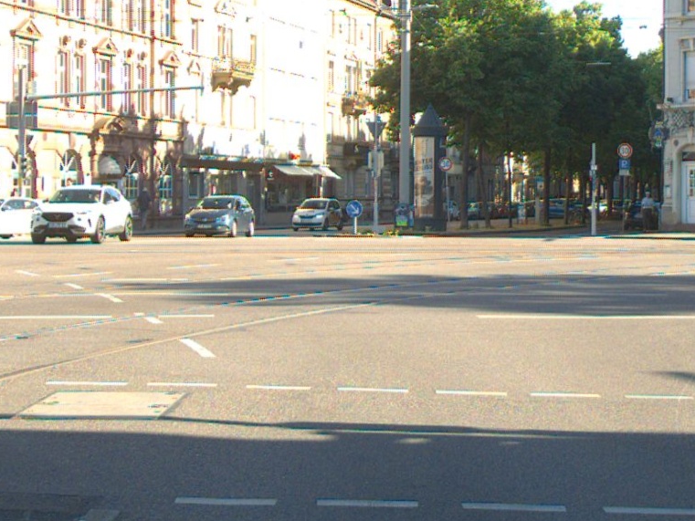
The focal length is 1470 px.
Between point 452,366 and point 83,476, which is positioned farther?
point 452,366

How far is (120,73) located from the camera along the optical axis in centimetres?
7032

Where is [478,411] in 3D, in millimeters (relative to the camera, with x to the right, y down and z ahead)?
(870, 962, 9839)

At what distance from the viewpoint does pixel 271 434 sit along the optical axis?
893 centimetres

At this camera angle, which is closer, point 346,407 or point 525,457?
point 525,457

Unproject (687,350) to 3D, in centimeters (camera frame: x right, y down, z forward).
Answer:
(314, 80, 1353)

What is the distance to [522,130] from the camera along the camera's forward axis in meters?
79.2

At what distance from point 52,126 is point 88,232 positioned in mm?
25634

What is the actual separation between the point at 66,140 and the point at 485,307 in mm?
50150

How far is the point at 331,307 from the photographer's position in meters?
17.6

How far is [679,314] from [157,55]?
193 feet

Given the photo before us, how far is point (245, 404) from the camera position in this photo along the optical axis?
9.91m

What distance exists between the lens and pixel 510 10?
68346mm

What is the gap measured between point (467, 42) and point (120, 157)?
56.2 ft

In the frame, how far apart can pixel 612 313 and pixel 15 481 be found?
36.1 feet

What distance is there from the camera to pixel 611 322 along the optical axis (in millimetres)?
16142

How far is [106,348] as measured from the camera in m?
13.3

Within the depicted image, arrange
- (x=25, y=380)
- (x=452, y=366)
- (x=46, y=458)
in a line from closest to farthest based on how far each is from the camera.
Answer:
1. (x=46, y=458)
2. (x=25, y=380)
3. (x=452, y=366)

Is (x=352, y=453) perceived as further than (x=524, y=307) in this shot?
No

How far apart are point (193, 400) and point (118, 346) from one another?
3.54 metres

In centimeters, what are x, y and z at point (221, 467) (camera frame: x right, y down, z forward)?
(-66, 104, 789)

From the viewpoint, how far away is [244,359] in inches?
489

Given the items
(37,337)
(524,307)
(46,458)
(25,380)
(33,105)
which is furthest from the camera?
(33,105)
